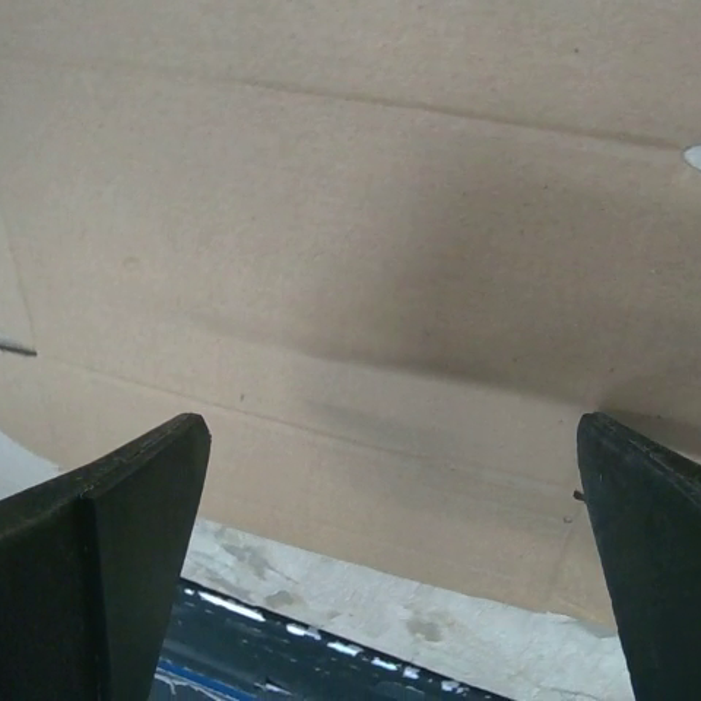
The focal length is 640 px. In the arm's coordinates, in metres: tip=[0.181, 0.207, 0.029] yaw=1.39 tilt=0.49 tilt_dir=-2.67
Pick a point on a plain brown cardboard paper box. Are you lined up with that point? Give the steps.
Plain brown cardboard paper box: pixel (301, 215)
Where the gripper would land: (418, 377)
Error right in the picture: about -0.030 m
Error up in the picture: about 0.042 m
Picture right, in the arm's axes = (cos(yaw), sin(yaw)) = (cos(1.39), sin(1.39)) = (0.180, 0.984)
Picture up, in the arm's axes = (-sin(yaw), cos(yaw)) = (-0.984, 0.180)
Move = error right * picture right + error up * picture up = -0.030 * (0.180, 0.984) + 0.042 * (-0.984, 0.180) = (-0.047, -0.022) m
Goal = tip + move = (0.181, 0.207) + (-0.047, -0.022) = (0.134, 0.185) m
Distance to move = sqrt((-0.047)^2 + (-0.022)^2) = 0.052 m
Lined up (within 0.02 m)? 0.052 >= 0.02, so no
